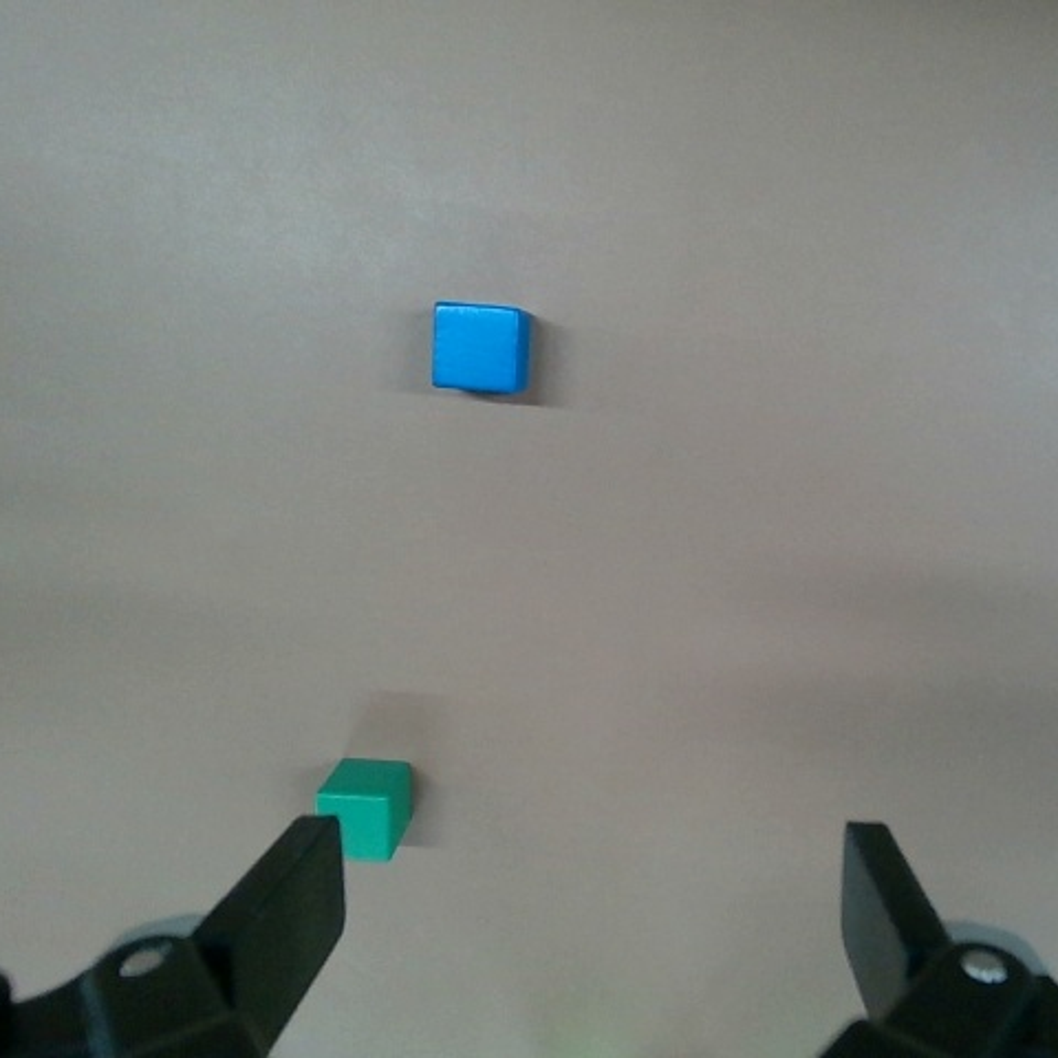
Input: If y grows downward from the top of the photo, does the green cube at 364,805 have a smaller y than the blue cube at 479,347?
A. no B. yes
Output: A
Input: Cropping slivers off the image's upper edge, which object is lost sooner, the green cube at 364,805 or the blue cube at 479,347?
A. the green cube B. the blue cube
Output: B
